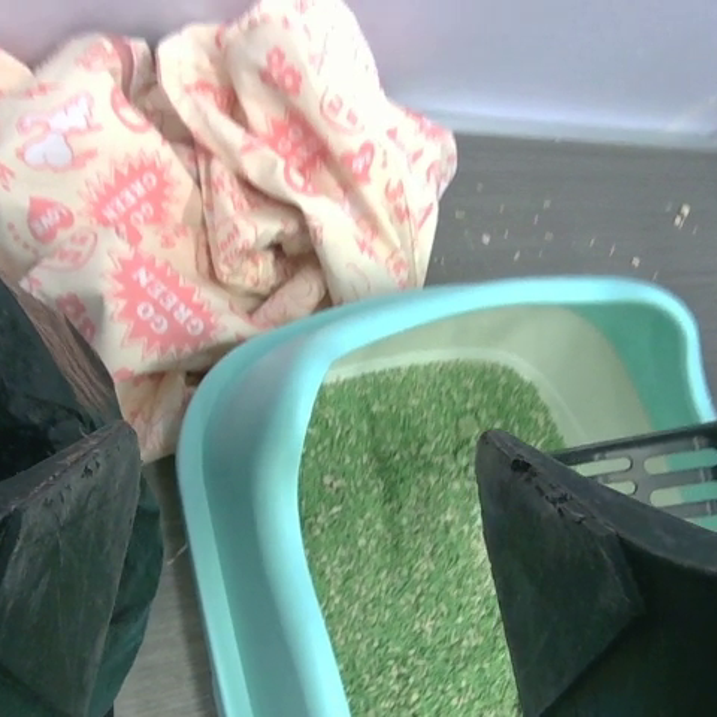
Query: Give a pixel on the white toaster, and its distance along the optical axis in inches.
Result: No white toaster visible.
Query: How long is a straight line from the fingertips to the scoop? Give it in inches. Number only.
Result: 9.3
